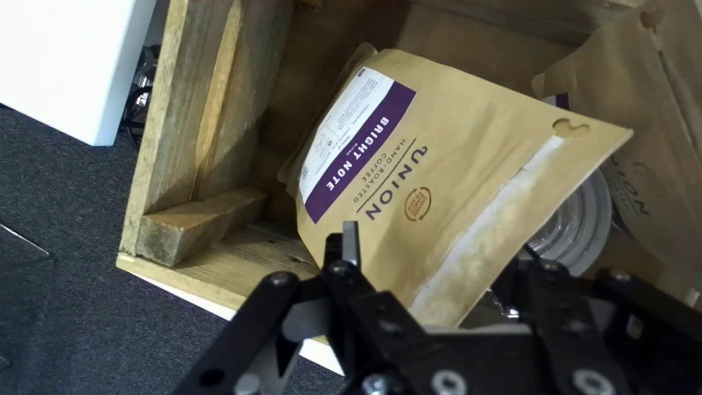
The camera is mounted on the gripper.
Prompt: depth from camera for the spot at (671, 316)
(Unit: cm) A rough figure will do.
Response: 10 cm

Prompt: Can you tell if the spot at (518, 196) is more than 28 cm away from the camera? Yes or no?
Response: No

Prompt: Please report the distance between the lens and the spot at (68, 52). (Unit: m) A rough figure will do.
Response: 0.32 m

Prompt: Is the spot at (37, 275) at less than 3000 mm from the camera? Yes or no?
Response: Yes

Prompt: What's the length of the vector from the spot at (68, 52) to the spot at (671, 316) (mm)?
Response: 426 mm

